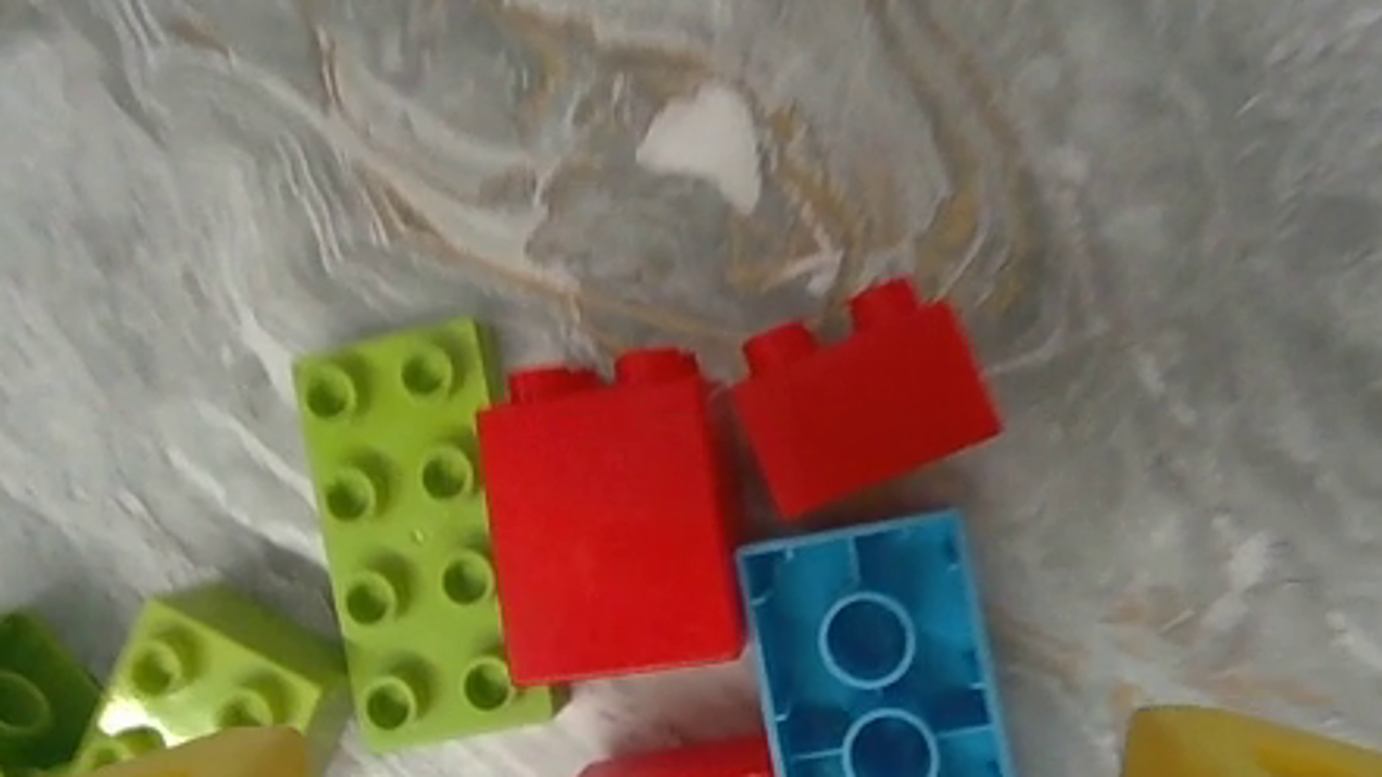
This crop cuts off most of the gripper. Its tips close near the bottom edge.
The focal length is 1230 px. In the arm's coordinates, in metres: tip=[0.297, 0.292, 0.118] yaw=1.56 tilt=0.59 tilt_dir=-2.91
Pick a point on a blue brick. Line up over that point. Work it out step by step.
Blue brick: at (891, 750)
Going straight down, the gripper lands at: (805, 634)
Gap right in the image ≈ 0.012 m
Gap up in the image ≈ -0.016 m
Image right, in the arm's axes = (cos(yaw), sin(yaw)) = (cos(1.56), sin(1.56)) = (0.011, 1.000)
Image up, in the arm's axes = (-sin(yaw), cos(yaw)) = (-1.000, 0.011)
Move = gap right × image right + gap up × image up = 0.012 × (0.011, 1.000) + (-0.016) × (-1.000, 0.011) = (0.016, 0.012) m
Target = tip + move = (0.297, 0.292) + (0.016, 0.012) = (0.313, 0.304) m
Length of the move = √(0.016² + 0.012²) = 0.02000 m
Lined up before moving (within 0.02 m)? 0.02000 ≥ 0.02, so no
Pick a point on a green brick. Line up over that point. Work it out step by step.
Green brick: at (390, 405)
Going straight down, the gripper lands at: (805, 634)
Gap right in the image ≈ -0.064 m
Gap up in the image ≈ 0.034 m
Image right, in the arm's axes = (cos(yaw), sin(yaw)) = (cos(1.56), sin(1.56)) = (0.011, 1.000)
Image up, in the arm's axes = (-sin(yaw), cos(yaw)) = (-1.000, 0.011)
Move = gap right × image right + gap up × image up = -0.064 × (0.011, 1.000) + 0.034 × (-1.000, 0.011) = (-0.035, -0.064) m
Target = tip + move = (0.297, 0.292) + (-0.035, -0.064) = (0.262, 0.228) m
Length of the move = √((-0.035)² + (-0.064)²) = 0.073 m
Lined up before moving (within 0.02 m)? 0.073 ≥ 0.02, so no
